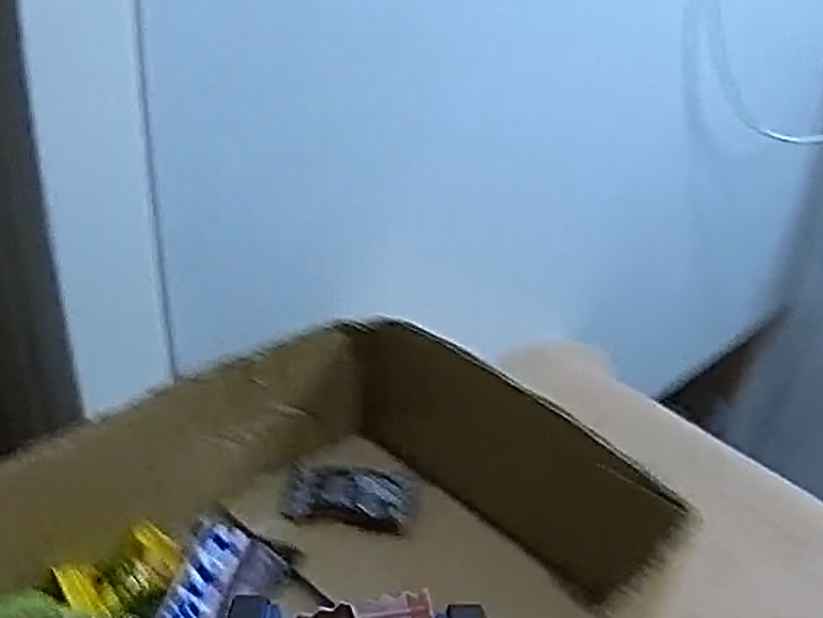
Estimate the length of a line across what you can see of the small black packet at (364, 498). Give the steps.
Physical span ≈ 5.3 cm
Edge pixels: (285, 489), (416, 504)
Span in the image = √((416 - 285)² + (504 - 489)²) = 132 px
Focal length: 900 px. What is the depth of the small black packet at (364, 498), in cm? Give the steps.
Depth = focal length × physical span / span in the image = 900 × 5.3 / 132 = 36.1 cm
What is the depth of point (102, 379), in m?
0.302
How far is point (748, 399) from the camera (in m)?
0.840
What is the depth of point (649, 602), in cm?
27.3
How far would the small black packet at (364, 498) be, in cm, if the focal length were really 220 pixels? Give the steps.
Depth = focal length × physical span / span in the image = 220 × 5.3 / 132 = 8.8 cm
